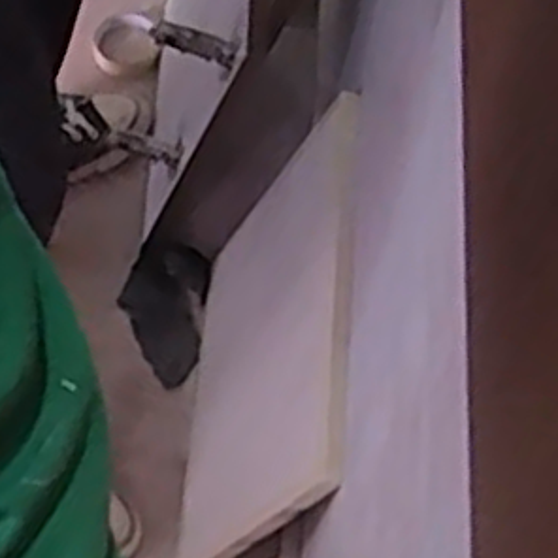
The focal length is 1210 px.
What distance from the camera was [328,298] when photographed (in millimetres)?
994

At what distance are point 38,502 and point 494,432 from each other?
23.2 cm

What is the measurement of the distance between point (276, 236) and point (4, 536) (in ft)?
2.96

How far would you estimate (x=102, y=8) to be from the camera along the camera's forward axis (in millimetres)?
1656

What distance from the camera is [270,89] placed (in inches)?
63.02

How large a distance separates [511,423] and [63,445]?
215 millimetres

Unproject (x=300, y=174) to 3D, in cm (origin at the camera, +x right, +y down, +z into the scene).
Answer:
(2.0, -9.6, 111.4)

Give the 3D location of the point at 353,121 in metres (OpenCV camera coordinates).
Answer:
(0.063, -0.135, 1.043)

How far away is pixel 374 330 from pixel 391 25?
0.24 metres

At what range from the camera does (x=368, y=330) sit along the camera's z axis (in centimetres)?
89.7

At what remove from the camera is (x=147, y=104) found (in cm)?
146.4

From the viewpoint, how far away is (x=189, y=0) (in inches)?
62.39

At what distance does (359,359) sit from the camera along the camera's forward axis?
902mm

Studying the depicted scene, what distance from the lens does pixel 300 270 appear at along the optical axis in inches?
42.64

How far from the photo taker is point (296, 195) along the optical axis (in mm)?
1121

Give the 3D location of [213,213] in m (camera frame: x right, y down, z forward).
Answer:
(-0.074, -0.074, 1.381)
